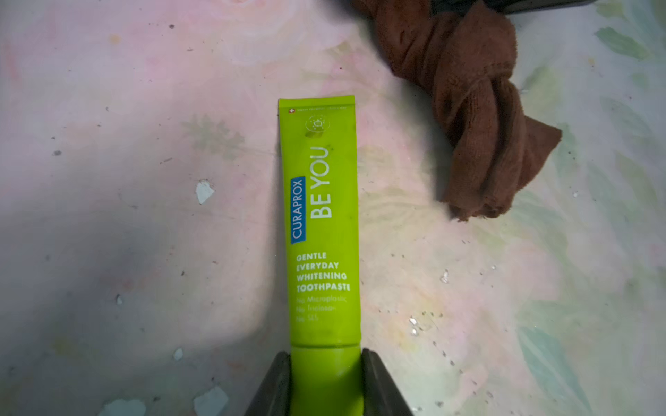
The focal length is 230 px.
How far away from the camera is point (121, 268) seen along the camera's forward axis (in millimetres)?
109

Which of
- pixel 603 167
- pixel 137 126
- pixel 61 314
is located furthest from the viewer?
pixel 603 167

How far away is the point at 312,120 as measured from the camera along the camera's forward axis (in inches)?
4.91

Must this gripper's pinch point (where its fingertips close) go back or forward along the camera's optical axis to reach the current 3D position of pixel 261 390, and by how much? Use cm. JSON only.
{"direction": "back", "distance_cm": 2.4}

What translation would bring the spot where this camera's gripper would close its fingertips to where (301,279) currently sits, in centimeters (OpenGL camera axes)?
(-1.1, 2.6, -0.4)

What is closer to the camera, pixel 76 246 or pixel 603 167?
pixel 76 246

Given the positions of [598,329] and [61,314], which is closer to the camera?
[61,314]

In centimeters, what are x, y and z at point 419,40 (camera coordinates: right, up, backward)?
(5.6, 10.0, -14.1)

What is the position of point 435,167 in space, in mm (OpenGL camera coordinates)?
(66, 28, -142)

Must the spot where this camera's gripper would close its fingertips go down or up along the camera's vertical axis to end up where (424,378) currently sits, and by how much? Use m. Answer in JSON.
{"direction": "down", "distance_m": 0.023}

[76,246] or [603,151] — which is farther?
[603,151]

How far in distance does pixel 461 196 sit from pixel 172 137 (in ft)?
0.532

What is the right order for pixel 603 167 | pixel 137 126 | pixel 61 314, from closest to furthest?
pixel 61 314
pixel 137 126
pixel 603 167

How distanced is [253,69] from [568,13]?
0.887 ft

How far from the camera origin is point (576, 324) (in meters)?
0.131

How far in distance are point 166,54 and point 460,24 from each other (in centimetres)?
16.9

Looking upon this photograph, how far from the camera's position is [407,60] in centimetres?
14.7

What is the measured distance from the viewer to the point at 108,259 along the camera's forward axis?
10.9 cm

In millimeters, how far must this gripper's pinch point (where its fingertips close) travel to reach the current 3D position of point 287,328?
25

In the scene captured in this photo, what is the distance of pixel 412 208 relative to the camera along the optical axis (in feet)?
0.438

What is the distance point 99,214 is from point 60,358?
0.194 feet

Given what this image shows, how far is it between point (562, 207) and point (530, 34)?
0.447 ft

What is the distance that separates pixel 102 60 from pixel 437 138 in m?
0.200

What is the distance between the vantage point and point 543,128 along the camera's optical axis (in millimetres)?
134

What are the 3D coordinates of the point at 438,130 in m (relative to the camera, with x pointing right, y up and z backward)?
(0.071, 0.052, -0.149)

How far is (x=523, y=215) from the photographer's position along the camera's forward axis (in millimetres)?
143

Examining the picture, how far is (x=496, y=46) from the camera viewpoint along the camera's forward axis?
0.406 ft
